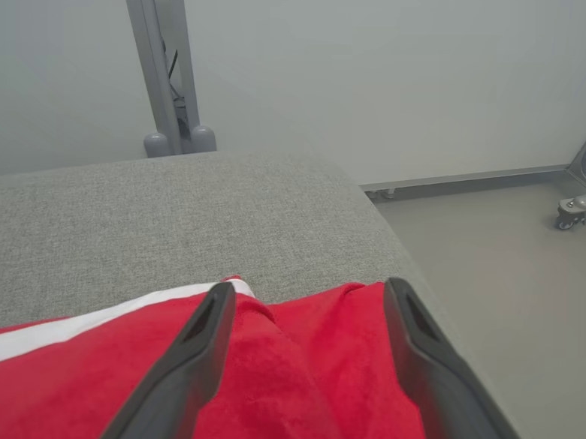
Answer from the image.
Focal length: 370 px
Operator: Less than 6 in between the lens and the point at x=161, y=279? True or false?
Robot: False
Operator: Less than 6 in between the lens and the point at x=181, y=190? True or false?
Robot: False
Operator: Less than 7.4 in between the lens and the point at x=192, y=263? True or false?
Robot: False
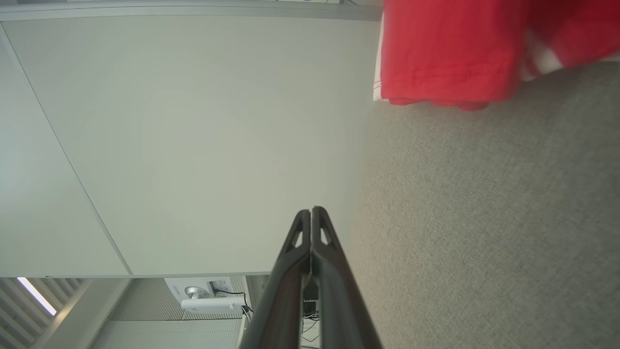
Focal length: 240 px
Operator: Less than 4 in between the lens and the point at x=477, y=304? True or false?
Robot: False
Operator: Less than 2.5 in between the lens and the point at x=546, y=100? True or false?
Robot: False
Operator: Less than 10 in between the lens and the point at x=503, y=221? True or false?
Robot: True
